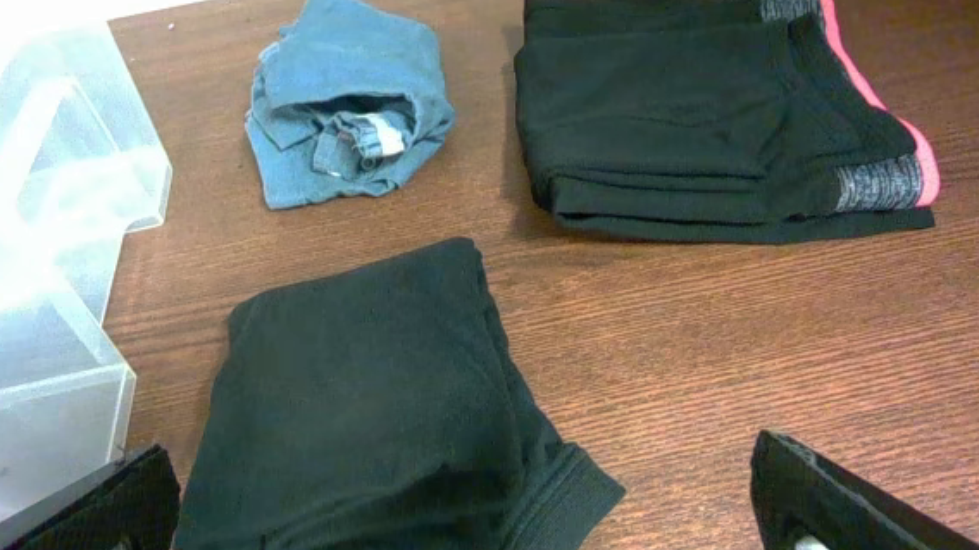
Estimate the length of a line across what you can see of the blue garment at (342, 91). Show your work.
Physical span ≈ 11.9 cm
Opposite edges: (252, 104), (443, 78)
Apparent span = √((443 − 252)² + (104 − 78)²) = 193 px
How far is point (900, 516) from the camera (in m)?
0.065
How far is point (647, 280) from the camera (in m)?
0.266
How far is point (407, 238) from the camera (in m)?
0.300
